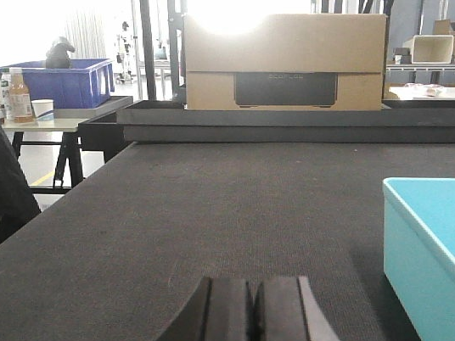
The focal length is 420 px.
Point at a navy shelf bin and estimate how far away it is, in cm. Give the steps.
Position in the image: (55, 85)
Edges: (61, 69), (63, 109)
Apparent span = sqrt((63 - 61)**2 + (109 - 69)**2) = 40 px
Physical span ~ 14.3 cm
Distance from the camera = focal length * physical span / apparent span = 420 * 14.3 / 40 = 150.2 cm
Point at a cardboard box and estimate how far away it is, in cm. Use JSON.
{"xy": [286, 64], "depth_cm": 97.5}
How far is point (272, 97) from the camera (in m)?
1.001
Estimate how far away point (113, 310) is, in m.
0.397
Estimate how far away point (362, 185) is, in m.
0.720
